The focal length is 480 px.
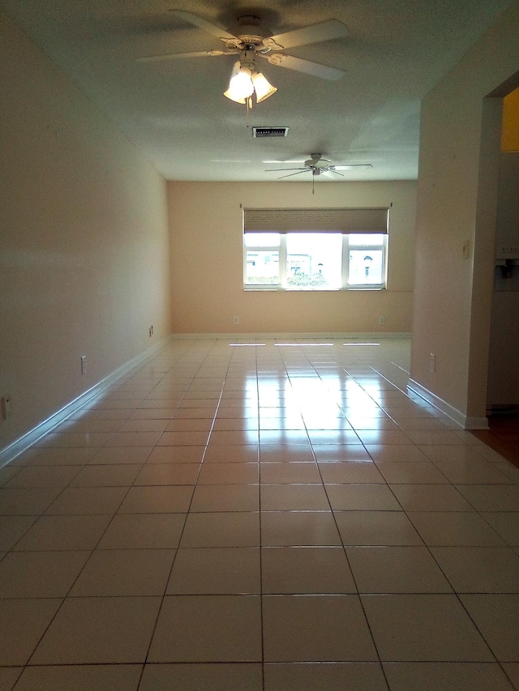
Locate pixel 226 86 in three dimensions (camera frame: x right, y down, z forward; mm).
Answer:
(-256, -2025, 3719)

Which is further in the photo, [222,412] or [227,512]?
[222,412]

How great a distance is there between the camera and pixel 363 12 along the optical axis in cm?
277

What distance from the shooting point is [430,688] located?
1237 mm

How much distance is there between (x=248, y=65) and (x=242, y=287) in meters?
5.06

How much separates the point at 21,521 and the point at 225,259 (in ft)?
20.2

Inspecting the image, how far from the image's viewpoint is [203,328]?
797cm

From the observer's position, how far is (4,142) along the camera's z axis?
2.72m

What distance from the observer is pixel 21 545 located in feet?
6.26

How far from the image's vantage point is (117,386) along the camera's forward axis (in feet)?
15.1

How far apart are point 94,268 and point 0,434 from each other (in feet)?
6.50

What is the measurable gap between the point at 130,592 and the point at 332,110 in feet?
13.8

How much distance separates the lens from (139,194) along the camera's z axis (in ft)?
19.4

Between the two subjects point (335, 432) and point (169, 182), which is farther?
point (169, 182)

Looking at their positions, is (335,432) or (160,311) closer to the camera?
(335,432)

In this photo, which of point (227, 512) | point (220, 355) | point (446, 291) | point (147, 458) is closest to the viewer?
point (227, 512)

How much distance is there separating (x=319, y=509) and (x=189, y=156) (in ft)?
16.6

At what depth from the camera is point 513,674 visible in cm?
128

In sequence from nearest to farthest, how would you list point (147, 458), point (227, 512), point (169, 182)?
point (227, 512) → point (147, 458) → point (169, 182)

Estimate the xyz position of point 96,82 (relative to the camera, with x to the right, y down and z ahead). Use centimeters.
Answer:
(-127, -205, 370)

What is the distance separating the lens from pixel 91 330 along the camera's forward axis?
420 cm

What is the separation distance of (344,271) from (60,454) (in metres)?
5.99

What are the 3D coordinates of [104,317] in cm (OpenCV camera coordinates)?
(-148, -26, 455)
